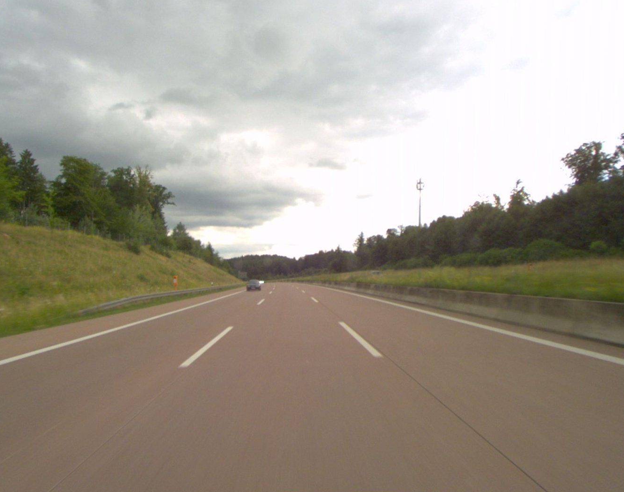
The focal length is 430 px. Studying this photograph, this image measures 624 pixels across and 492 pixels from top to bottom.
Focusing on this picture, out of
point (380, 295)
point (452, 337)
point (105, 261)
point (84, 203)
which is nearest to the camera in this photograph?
point (452, 337)

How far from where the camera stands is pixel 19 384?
22.5ft

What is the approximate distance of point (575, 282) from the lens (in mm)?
12141

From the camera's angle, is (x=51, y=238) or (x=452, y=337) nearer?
(x=452, y=337)

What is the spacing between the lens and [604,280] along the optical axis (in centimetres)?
1146

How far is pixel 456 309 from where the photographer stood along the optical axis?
1642 centimetres

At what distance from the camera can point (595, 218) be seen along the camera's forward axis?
58.9m

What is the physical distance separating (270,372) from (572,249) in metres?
59.8

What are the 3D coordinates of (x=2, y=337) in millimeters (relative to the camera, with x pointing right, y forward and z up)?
(-9456, 12418, -2802)

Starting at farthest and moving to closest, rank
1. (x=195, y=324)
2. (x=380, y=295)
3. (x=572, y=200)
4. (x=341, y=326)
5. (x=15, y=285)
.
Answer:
(x=572, y=200) → (x=380, y=295) → (x=15, y=285) → (x=195, y=324) → (x=341, y=326)

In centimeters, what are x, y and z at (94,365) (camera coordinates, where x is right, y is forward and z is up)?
(-442, 829, -243)

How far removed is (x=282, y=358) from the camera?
8550 mm

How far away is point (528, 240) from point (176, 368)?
7675cm

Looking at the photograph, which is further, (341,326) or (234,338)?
(341,326)

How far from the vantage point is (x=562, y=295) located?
419 inches

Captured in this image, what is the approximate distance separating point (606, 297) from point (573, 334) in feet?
3.35

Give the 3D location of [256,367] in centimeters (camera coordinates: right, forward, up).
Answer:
(-104, 773, -227)

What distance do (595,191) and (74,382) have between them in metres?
70.0

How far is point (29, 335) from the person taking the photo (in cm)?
1349

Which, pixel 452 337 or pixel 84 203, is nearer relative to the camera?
pixel 452 337

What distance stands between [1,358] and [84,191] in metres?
71.4

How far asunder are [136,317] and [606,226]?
5673cm

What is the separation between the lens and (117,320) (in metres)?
17.7
